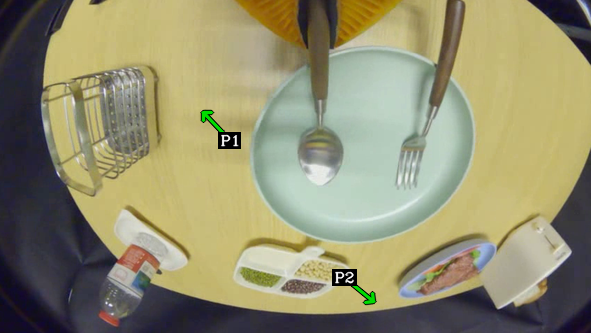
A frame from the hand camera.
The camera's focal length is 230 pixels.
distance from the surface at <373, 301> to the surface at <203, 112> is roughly 56.1 centimetres
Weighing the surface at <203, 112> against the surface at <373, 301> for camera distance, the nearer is the surface at <203, 112>.
